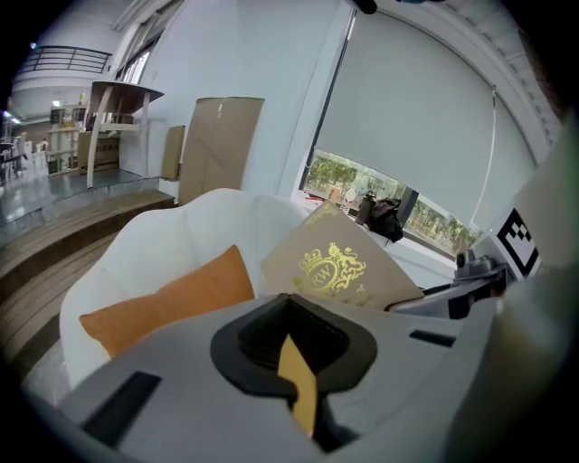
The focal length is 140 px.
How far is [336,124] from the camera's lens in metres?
0.81

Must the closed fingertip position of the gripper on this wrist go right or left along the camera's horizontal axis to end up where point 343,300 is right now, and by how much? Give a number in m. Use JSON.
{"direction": "right", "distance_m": 0.054}

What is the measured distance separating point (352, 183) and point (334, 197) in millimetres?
334

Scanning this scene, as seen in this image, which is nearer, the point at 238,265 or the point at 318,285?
the point at 318,285

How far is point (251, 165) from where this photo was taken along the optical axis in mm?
829

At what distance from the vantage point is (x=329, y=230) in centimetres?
17.6

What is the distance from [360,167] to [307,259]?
116.6cm

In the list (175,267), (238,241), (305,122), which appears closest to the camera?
(175,267)

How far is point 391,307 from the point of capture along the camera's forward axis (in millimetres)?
109

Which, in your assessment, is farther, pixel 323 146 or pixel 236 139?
pixel 323 146

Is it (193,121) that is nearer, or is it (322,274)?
(322,274)

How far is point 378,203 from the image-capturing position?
85.3 cm

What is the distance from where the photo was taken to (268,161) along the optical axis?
0.80 meters

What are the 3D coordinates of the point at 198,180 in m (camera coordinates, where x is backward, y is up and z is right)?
(-0.897, 0.382, -0.687)

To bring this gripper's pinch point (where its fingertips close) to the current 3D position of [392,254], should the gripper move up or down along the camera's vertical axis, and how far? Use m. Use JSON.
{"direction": "down", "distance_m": 0.120}

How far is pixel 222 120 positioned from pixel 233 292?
3.500 feet

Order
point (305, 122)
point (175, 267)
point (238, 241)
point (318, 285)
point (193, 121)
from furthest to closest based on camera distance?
point (193, 121) > point (305, 122) > point (238, 241) > point (175, 267) > point (318, 285)

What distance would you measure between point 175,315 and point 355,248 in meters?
0.28

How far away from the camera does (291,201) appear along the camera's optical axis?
1.794 ft

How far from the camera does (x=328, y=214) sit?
183 mm

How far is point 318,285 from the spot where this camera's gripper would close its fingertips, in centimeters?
6.0

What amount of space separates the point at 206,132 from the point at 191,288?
1083 mm

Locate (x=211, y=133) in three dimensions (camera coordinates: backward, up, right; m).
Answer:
(-0.777, 0.696, -0.554)

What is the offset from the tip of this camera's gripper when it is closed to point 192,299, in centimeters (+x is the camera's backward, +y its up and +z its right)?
(-8.8, -7.1, -18.0)

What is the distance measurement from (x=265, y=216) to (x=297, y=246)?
0.30 m

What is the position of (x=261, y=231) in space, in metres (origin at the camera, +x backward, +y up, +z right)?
(-0.443, -0.002, -0.091)

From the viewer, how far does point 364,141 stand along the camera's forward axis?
0.80m
